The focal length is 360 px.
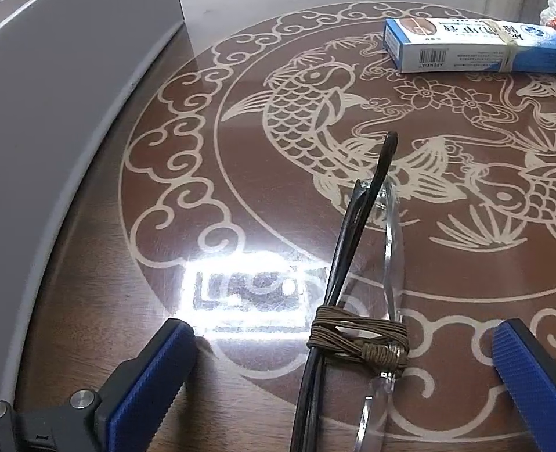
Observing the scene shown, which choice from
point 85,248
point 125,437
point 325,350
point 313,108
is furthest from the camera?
point 313,108

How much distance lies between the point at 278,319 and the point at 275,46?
196 mm

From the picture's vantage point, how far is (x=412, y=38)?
180 millimetres

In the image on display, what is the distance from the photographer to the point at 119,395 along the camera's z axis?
0.239 feet

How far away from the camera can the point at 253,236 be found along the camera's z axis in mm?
143

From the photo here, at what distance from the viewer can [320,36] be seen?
0.236 metres

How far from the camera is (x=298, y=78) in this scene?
20.5cm

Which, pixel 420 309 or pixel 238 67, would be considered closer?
pixel 420 309

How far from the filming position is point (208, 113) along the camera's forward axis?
0.197m

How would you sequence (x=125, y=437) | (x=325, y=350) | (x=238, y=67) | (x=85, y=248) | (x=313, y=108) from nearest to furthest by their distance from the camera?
1. (x=125, y=437)
2. (x=325, y=350)
3. (x=85, y=248)
4. (x=313, y=108)
5. (x=238, y=67)

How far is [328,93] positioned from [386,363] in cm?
14.9

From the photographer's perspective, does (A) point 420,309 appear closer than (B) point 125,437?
No

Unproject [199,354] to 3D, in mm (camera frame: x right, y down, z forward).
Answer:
(-29, 44, 118)

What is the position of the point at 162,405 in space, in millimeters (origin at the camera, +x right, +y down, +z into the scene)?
(-34, 49, 87)

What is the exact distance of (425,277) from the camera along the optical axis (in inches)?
4.75

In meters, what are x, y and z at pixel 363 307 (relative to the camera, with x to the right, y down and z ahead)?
(0.029, 0.028, 0.119)

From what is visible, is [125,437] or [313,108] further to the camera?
[313,108]

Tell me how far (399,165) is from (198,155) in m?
0.099

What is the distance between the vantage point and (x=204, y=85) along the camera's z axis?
21.6cm

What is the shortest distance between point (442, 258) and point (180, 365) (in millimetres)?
100

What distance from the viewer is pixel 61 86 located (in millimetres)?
155

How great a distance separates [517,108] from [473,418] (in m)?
0.173
